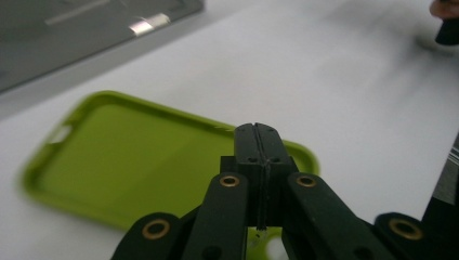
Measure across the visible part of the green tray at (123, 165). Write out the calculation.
Real size ≈ 8.0 cm
Edges: (110, 225), (146, 102)
Apparent size = √((146 − 110)² + (225 − 102)²) = 128 px
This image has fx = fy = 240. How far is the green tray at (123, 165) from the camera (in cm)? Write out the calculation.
Distance from the camera = focal length × real size ÷ apparent size = 240 × 8.0 ÷ 128 = 15.0 cm
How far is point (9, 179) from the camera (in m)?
0.130
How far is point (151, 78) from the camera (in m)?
0.186
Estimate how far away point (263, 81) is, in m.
0.199
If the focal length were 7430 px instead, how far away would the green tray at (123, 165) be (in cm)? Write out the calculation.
Distance from the camera = focal length × real size ÷ apparent size = 7430 × 8.0 ÷ 128 = 464.4 cm
